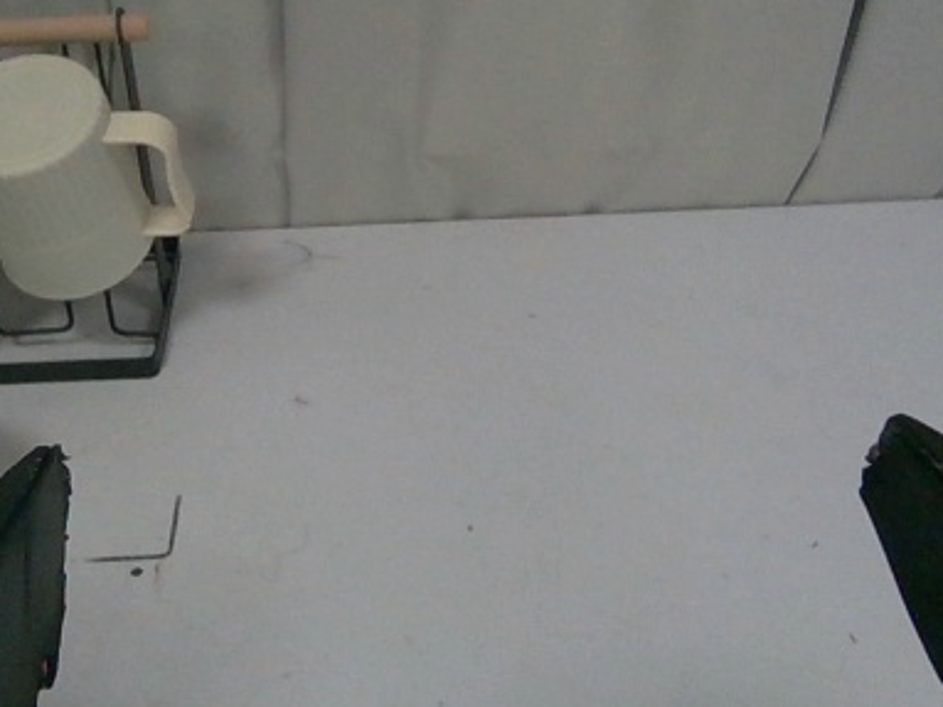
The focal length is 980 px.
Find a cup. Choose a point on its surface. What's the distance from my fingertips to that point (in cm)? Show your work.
Where the fingertips would meet: at (425, 451), depth ~ 10.0 cm
Cup: at (33, 139), depth ~ 42.7 cm
Forward = object depth - fingertip depth = 42.7 - 10.0 = 32.7 cm
Right of the fingertips ~ -14.5 cm
Down from the fingertips ~ -6.3 cm
Total distance = sqrt(forward**2 + right**2 + down**2) = sqrt(32.7**2 + (-14.5)**2 + (-6.3)**2) = 36.3 cm
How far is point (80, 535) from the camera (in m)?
0.43
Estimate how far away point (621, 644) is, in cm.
37.7
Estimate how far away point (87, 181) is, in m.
0.44
